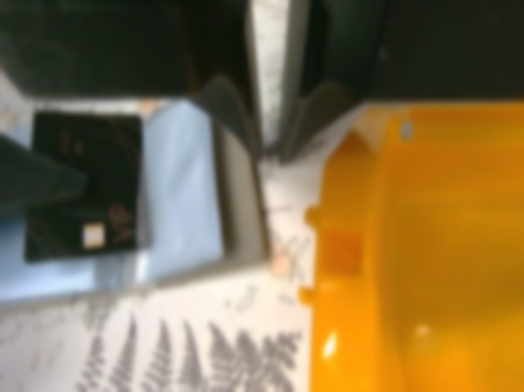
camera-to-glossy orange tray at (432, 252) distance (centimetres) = 11.4
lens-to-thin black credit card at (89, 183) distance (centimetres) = 16.4
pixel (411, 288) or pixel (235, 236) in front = pixel (411, 288)
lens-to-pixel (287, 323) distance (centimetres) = 12.7
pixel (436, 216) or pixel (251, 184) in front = pixel (436, 216)
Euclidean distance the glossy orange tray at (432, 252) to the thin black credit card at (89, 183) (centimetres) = 16.1
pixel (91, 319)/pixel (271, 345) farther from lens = pixel (91, 319)
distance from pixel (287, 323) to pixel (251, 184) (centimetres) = 6.3
